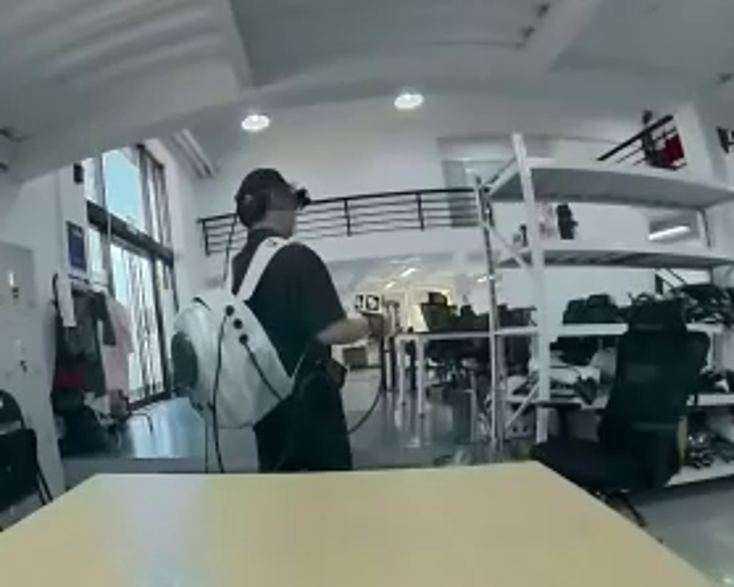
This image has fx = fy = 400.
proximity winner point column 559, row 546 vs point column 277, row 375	Point column 559, row 546.
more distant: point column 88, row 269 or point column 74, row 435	Point column 88, row 269.
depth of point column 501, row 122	24.8 feet.
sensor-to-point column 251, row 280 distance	4.0 feet.
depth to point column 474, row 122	24.6 feet.
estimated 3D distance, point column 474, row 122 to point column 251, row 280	23.9 feet.
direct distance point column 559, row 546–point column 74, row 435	10.5 feet.
